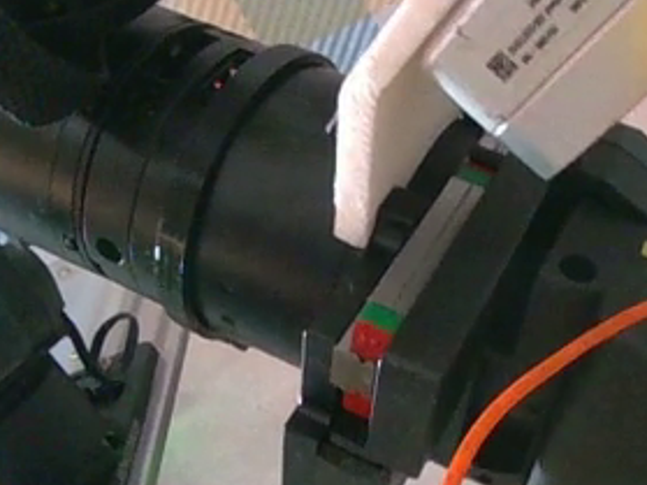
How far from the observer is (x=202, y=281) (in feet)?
0.539

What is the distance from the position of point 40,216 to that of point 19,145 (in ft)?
0.045

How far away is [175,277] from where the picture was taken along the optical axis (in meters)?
0.165

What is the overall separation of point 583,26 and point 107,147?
0.094m

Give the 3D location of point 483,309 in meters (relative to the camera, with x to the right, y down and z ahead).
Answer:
(0.023, 0.009, 0.126)

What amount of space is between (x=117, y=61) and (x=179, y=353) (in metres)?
0.402

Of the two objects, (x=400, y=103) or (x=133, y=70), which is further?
(x=133, y=70)

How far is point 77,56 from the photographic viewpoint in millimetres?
153

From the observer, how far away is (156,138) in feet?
0.536

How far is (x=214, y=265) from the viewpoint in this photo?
16.1 cm

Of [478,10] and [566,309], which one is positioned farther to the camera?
[566,309]

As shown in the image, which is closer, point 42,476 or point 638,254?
point 638,254

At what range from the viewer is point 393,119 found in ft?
0.426

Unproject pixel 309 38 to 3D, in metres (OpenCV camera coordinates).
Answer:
(-0.009, -0.155, 0.695)

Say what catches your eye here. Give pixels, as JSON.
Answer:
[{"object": "orange wire", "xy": [553, 365]}]

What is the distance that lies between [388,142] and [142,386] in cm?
42.0

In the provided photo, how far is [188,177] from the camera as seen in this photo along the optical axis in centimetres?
15.9

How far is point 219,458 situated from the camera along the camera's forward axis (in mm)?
450
